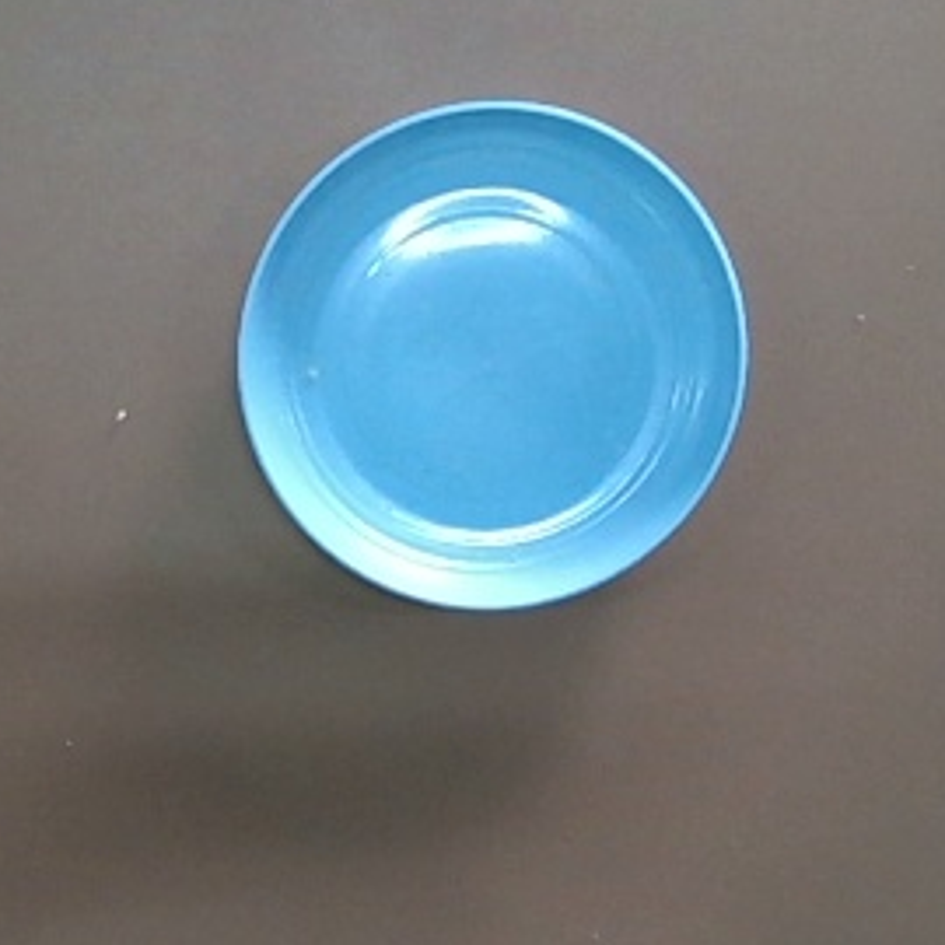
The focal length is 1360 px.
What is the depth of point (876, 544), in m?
0.56
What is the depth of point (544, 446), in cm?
55.2
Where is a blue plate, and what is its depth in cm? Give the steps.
Pixel: (495, 320)
Opposite edges: (239, 355), (747, 355)
Size in the image = 747 - 239 = 508 px
True size ≈ 19.8 cm
Depth = focal length · true size / size in the image = 1360 · 19.8 / 508 = 53.0 cm
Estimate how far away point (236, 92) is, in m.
0.54
